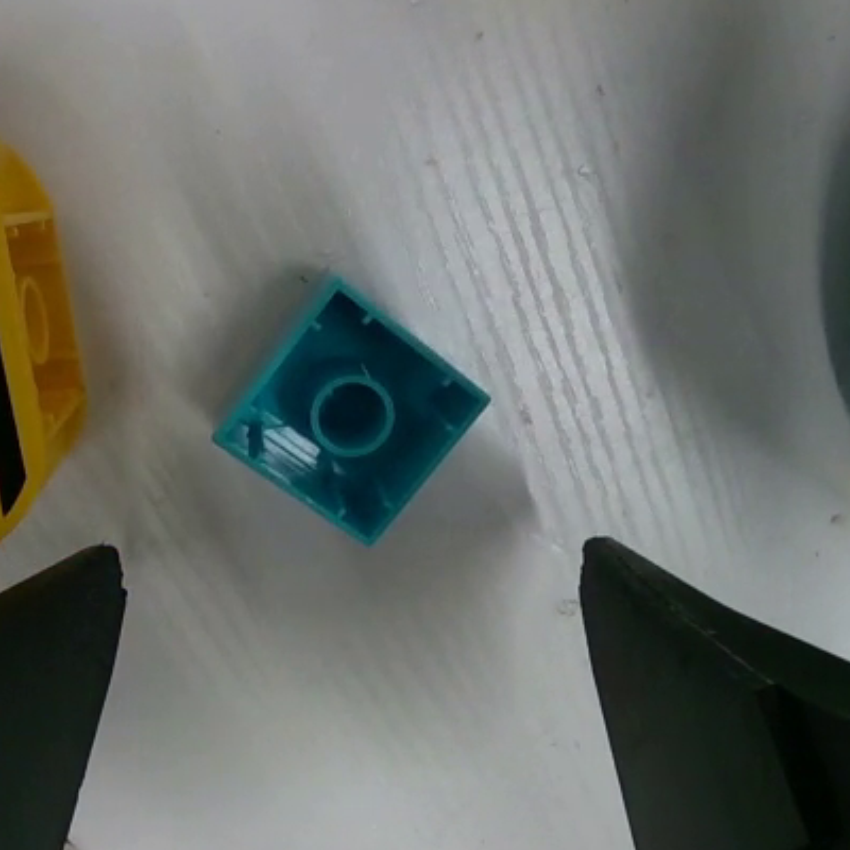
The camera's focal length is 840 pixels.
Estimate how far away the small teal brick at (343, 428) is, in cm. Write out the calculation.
Real span ≈ 3.1 cm
Edge pixels: (293, 496), (411, 337)
Span in pixels = √((411 - 293)² + (496 - 337)²) = 198 px
Distance = focal length × real span / span in pixels = 840 × 3.1 / 198 = 13.2 cm
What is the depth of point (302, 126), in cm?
13.8
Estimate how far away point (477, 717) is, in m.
0.179
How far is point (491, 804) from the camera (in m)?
0.187
